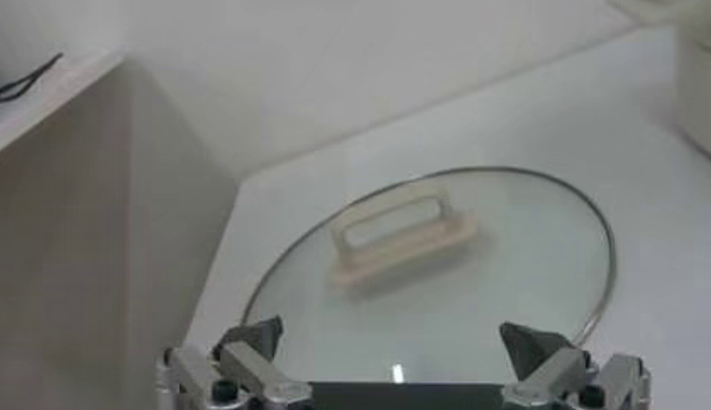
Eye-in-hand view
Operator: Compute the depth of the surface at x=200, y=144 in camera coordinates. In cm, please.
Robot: around 70.5 cm
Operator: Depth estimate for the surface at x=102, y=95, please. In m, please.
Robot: around 0.669 m
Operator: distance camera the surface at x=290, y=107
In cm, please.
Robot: around 68.2 cm
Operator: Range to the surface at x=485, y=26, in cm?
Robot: around 63.4 cm
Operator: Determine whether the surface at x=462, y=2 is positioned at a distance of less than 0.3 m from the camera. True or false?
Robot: false
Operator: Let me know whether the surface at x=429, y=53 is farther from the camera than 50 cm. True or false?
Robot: true
